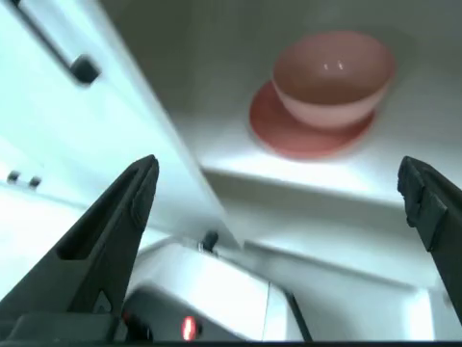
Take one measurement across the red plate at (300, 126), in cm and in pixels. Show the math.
Physical size ≈ 14.5 cm
Edge pixels: (249, 111), (352, 142)
Size in pixels = √((352 − 249)² + (142 − 111)²) = 108 px
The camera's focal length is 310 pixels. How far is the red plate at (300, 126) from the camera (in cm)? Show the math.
Depth = focal length × physical size ÷ size in pixels = 310 × 14.5 ÷ 108 = 41.6 cm
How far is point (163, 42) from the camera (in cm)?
57.8
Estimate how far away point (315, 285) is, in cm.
68.9
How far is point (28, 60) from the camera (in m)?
0.280
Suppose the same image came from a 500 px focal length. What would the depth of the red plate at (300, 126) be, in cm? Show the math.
Depth = focal length × physical size ÷ size in pixels = 500 × 14.5 ÷ 108 = 67.1 cm
